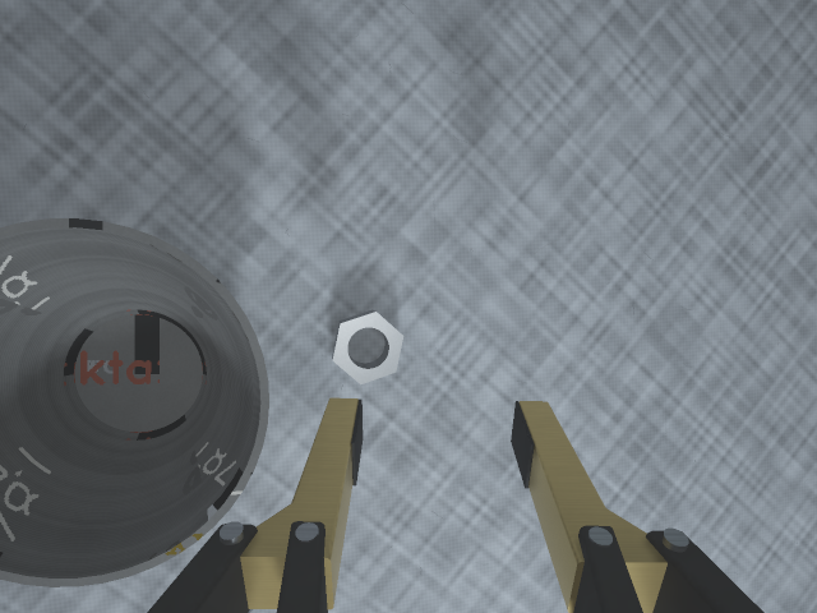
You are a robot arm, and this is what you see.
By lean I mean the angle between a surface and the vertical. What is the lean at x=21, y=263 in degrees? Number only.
27

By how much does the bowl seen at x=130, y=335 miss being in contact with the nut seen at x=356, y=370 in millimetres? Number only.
35

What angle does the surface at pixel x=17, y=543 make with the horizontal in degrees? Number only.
64

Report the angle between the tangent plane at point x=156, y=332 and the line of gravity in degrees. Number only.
90

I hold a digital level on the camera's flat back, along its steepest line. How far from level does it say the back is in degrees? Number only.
11

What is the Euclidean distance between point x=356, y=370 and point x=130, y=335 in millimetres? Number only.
87

